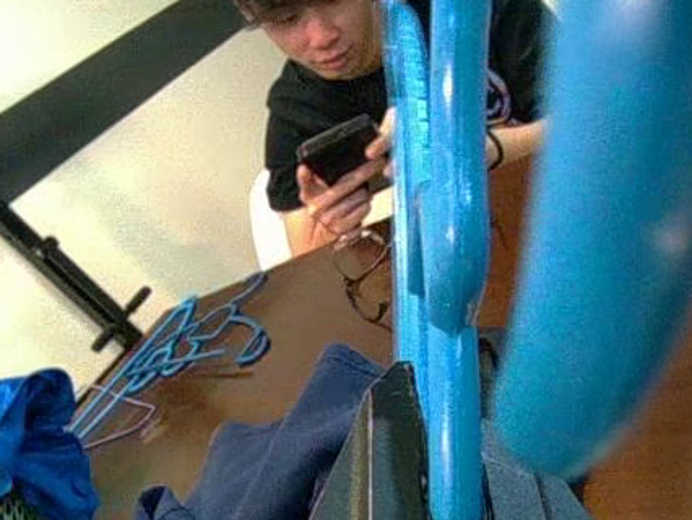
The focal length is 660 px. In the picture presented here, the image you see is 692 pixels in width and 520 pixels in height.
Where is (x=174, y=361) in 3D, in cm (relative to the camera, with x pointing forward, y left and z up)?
(78.5, 20.3, -12.0)

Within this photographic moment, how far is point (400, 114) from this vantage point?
0.419 feet

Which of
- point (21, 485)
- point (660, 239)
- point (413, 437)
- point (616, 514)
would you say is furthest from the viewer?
point (21, 485)

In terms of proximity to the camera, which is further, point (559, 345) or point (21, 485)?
point (21, 485)

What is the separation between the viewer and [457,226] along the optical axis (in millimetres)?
66

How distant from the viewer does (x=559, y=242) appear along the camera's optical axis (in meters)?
0.06

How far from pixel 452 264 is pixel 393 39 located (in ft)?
0.34

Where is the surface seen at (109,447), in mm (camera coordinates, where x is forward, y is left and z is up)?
(714, 256, -204)

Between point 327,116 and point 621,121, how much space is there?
90.6 cm

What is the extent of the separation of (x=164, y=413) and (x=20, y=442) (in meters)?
0.17

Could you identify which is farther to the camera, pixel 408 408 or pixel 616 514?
pixel 616 514

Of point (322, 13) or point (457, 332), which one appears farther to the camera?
point (322, 13)

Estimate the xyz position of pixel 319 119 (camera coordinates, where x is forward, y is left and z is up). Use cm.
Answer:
(94.4, 3.7, 20.0)

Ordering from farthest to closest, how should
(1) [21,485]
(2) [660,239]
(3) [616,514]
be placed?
1. (1) [21,485]
2. (3) [616,514]
3. (2) [660,239]

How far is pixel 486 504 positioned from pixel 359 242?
0.66 meters

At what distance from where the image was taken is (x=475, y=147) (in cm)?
6.6

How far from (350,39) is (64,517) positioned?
1.994 feet

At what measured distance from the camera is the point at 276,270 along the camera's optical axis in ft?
2.84

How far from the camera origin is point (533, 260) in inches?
2.36

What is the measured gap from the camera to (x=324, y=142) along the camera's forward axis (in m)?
0.63

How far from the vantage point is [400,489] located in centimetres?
7.2

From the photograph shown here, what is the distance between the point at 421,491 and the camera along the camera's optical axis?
72 millimetres

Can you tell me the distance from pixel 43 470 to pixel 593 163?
1.915 ft
